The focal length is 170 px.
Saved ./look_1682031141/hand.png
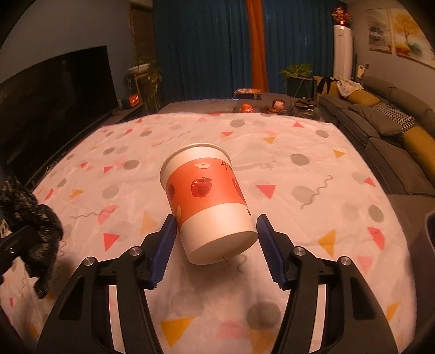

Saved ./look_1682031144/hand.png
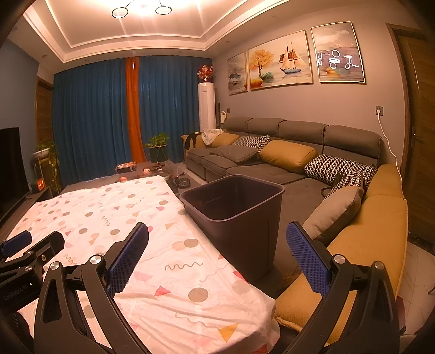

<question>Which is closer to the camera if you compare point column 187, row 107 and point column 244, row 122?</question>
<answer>point column 244, row 122</answer>
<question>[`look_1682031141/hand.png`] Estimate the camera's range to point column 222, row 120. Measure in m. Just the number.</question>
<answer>0.380</answer>
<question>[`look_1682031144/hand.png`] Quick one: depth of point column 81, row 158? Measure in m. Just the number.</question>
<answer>2.567</answer>
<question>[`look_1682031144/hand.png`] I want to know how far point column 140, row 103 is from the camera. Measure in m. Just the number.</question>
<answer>2.908</answer>
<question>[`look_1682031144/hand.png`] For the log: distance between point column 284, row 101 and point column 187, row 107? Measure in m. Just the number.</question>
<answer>2.147</answer>
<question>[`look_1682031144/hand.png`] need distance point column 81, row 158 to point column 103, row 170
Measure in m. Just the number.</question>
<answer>0.539</answer>
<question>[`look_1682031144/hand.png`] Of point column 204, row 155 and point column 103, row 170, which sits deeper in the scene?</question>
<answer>point column 103, row 170</answer>
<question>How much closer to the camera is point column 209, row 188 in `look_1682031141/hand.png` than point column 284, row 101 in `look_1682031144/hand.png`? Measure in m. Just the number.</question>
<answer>1.923</answer>
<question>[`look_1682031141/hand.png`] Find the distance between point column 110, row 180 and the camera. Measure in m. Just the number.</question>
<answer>0.244</answer>
